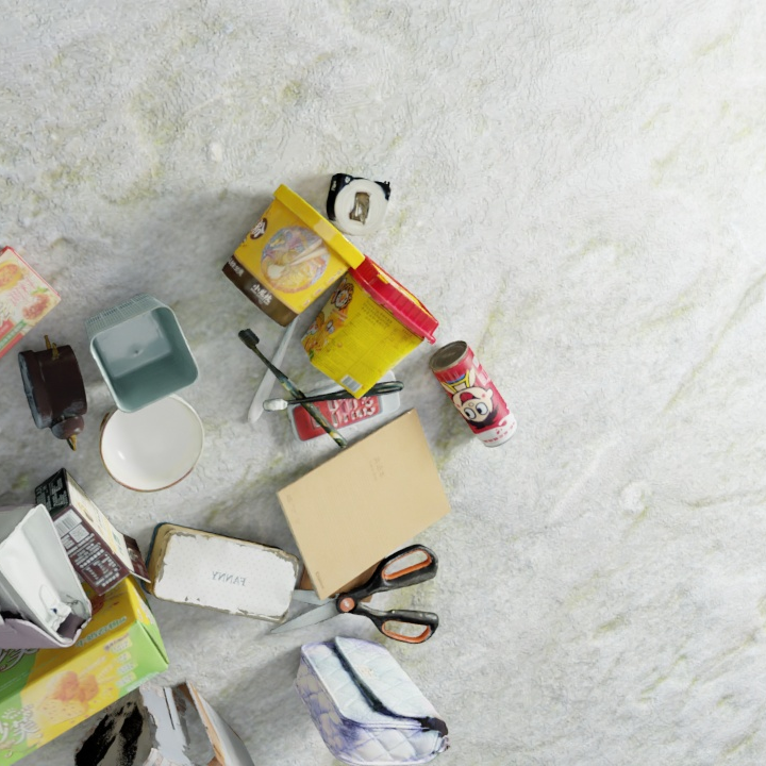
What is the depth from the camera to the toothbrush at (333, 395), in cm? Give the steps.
Opposite edges: (264, 405), (403, 385)
Actual size across the line of sight ≈ 16.2 cm
Apparent size = √((403 − 264)² + (405 − 385)²) = 140 px
Focal length ≈ 980 px
Depth = focal length × actual size / apparent size = 980 × 16.2 / 140 = 113.4 cm
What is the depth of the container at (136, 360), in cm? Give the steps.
Opposite edges: (118, 305), (162, 399)
Actual size across the line of sight ≈ 10.7 cm
Apparent size = √((162 − 118)² + (399 − 305)²) = 104 px
Depth = focal length × actual size / apparent size = 980 × 10.7 / 104 = 100.8 cm
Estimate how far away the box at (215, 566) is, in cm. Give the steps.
Opposite edges: (148, 557), (295, 589)
Actual size across the line of sight ≈ 17.4 cm
Apparent size = √((295 − 148)² + (589 − 557)²) = 150 px
Depth = focal length × actual size / apparent size = 980 × 17.4 / 150 = 113.7 cm
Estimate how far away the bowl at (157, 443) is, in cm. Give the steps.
Opposite edges: (99, 443), (203, 443)
Actual size across the line of sight ≈ 11.3 cm
Apparent size = 203 − 99 = 104 px
Depth = focal length × actual size / apparent size = 980 × 11.3 / 104 = 106.5 cm
